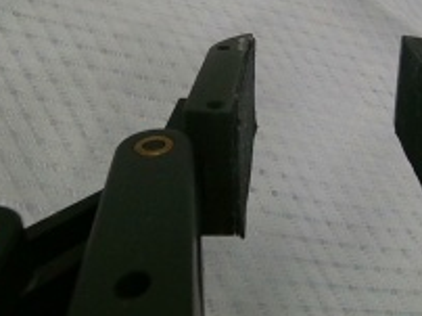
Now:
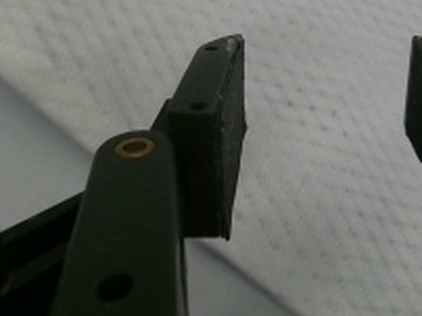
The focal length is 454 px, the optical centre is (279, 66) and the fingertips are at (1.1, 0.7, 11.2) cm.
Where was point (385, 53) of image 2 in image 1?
[340, 75]
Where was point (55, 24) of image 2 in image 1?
out of view
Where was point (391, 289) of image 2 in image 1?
out of view
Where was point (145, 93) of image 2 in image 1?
[49, 169]
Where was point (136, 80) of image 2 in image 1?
[39, 156]
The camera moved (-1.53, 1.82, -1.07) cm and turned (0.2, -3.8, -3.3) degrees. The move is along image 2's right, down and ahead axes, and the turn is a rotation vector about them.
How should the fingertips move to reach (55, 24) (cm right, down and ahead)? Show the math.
In image 1: out of view, so can't triangulate
Depth: about 14.0 cm
Right of the camera = (x - centre x) * depth / focal length = (55 - 279) * 14.0 / 454 = -6.9 cm
Down from the camera = (y - centre y) * depth / focal length = (24 - 66) * 14.0 / 454 = -1.3 cm
From the fingertips = (right, down, depth) - fingertips = (-6.9, -1.3, 14.0) - (1.1, 0.7, 11.2) = (-8.0, -2.0, 2.8) cm
Between the fingers? no
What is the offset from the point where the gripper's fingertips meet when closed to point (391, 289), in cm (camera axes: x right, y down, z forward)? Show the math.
In image 1: out of view, so can't triangulate
Depth: about 13.6 cm
Right of the camera = (x - centre x) * depth / focal length = (391 - 279) * 13.6 / 454 = 3.4 cm
Down from the camera = (y - centre y) * depth / focal length = (289 - 66) * 13.6 / 454 = 6.7 cm
From the fingertips = (right, down, depth) - fingertips = (3.4, 6.7, 13.6) - (1.1, 0.7, 11.2) = (2.3, 6.0, 2.4) cm
Between the fingers? no
